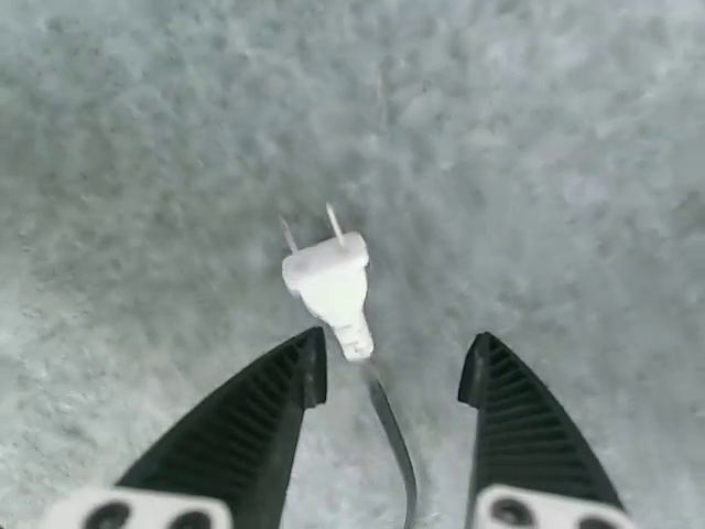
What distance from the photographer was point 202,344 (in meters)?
0.173

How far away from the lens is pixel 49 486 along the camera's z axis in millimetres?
206

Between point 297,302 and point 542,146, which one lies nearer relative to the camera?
point 542,146

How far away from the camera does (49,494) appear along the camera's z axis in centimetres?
20.8

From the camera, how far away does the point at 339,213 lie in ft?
0.498

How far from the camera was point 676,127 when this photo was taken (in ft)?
0.454

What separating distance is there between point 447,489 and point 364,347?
78 millimetres

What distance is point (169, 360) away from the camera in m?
0.177

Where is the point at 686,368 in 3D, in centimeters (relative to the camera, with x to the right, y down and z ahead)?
(11.2, 3.6, 17.3)

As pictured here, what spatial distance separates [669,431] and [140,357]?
195 millimetres

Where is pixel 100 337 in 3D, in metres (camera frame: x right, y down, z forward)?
(-0.091, 0.025, 0.173)

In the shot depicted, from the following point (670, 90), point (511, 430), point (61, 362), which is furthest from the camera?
point (61, 362)

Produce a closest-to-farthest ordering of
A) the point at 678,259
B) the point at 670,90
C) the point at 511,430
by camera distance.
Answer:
the point at 511,430 < the point at 670,90 < the point at 678,259

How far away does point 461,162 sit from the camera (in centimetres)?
14.4

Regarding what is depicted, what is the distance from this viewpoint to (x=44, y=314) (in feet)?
0.556

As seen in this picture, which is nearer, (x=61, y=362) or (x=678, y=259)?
(x=678, y=259)

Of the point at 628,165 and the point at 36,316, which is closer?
the point at 628,165

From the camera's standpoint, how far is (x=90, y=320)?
0.170 m

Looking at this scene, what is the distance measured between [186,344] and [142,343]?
15mm

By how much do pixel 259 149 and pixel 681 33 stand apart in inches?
4.59

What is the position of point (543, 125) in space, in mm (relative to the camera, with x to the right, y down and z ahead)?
(50, -39, 139)

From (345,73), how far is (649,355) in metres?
0.137
